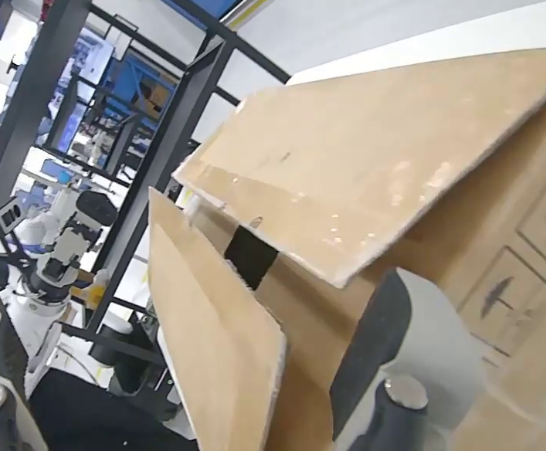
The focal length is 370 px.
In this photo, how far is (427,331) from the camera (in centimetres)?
8.1

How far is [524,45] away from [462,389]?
1.272 ft

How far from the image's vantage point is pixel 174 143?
839 millimetres

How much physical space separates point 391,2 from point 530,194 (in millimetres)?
2056

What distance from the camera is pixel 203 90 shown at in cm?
84.7

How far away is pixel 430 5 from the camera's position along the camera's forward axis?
162.8 centimetres

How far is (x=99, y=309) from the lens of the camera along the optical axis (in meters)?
0.82

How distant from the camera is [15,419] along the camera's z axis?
64mm

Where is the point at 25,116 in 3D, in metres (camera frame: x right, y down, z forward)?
(-0.505, -0.226, 0.702)

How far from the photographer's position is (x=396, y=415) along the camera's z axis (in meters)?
0.07

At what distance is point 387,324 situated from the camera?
89mm

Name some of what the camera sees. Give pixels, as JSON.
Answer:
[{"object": "box", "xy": [416, 157]}]

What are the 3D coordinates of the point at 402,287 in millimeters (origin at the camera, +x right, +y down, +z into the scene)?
(29, 15, 89)
